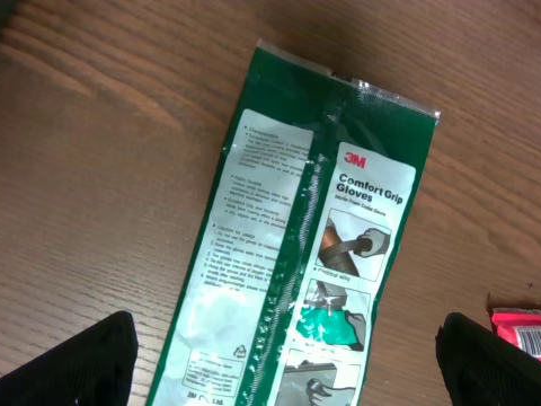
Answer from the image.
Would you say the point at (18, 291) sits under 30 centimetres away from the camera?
yes
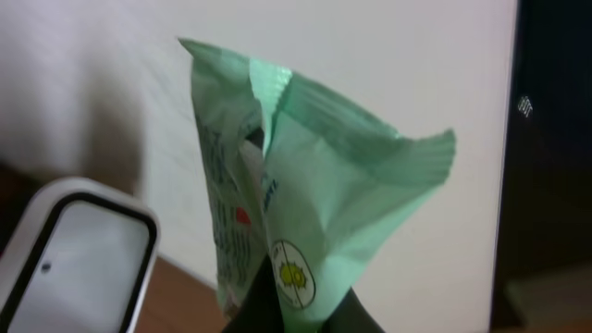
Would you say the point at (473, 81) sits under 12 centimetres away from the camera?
no
